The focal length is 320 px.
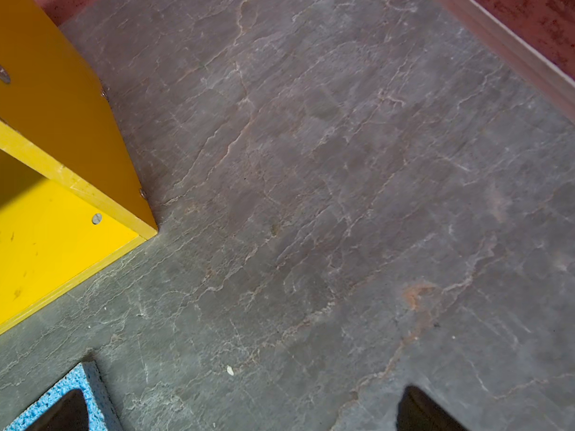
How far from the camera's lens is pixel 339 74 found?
0.28 meters

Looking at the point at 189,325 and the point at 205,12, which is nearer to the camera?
the point at 189,325

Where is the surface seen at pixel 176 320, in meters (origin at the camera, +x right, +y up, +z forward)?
(-0.084, -0.074, 0.225)

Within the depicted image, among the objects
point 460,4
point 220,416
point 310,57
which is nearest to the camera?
point 220,416

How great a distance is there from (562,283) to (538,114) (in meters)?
0.11

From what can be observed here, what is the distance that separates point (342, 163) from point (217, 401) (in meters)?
0.18

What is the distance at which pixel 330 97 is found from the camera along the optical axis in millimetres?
276

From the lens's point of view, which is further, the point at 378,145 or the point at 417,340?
the point at 378,145

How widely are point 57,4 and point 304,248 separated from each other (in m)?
0.44

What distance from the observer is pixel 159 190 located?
0.874 ft

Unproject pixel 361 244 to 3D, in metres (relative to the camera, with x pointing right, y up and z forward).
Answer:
(0.049, -0.019, 0.231)

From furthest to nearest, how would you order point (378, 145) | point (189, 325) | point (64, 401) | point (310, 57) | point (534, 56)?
1. point (534, 56)
2. point (310, 57)
3. point (378, 145)
4. point (189, 325)
5. point (64, 401)

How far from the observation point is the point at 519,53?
0.32m

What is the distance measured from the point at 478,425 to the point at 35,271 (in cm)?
32.7

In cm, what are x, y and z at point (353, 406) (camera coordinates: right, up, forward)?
(3.8, -10.8, 19.6)

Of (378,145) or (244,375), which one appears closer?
(244,375)

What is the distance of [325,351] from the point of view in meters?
0.21

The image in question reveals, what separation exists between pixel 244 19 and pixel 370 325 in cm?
28.7

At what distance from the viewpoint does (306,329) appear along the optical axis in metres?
0.21

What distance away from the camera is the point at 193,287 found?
23.3 cm

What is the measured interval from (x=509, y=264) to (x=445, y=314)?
0.05 metres

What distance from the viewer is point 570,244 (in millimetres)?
217

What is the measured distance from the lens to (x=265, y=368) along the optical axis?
208mm
